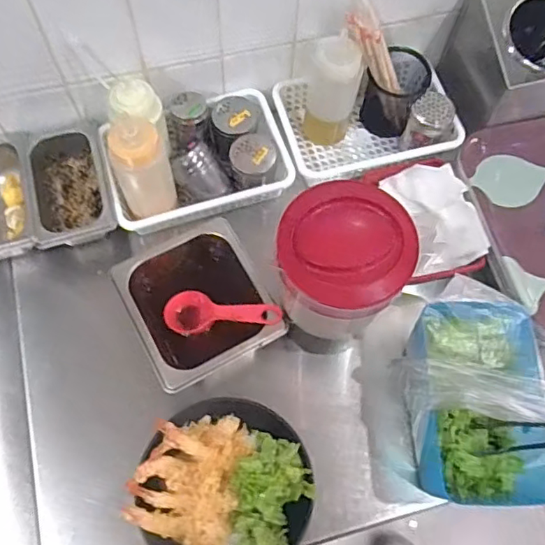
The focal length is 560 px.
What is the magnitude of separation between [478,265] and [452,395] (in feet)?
0.819

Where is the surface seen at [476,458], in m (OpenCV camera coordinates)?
(0.226, 0.206, 0.618)

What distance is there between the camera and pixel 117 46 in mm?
686

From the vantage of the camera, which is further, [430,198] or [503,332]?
[430,198]

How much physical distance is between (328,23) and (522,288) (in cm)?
42.9

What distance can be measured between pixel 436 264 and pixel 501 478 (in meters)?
0.289

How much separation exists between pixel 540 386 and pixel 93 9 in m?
0.649

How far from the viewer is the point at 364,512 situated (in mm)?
655

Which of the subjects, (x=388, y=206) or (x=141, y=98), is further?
(x=141, y=98)

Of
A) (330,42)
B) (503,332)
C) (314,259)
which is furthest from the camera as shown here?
(330,42)

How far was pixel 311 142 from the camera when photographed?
85.3cm

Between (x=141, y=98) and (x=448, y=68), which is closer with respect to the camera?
(x=141, y=98)

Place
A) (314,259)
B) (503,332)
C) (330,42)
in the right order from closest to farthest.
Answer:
(314,259), (503,332), (330,42)

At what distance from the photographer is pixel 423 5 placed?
78.5cm

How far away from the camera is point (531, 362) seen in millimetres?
614

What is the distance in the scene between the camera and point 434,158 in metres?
0.802

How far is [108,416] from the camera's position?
0.841 metres

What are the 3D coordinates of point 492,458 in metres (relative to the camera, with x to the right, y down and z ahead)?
(0.248, 0.210, 0.629)

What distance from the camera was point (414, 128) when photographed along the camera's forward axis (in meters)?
0.794

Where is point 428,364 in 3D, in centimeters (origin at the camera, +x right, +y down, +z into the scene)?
(17.0, 10.0, 60.5)

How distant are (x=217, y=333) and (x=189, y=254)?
11.2cm

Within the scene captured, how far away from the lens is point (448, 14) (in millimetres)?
805

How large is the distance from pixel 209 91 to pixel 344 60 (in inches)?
7.86
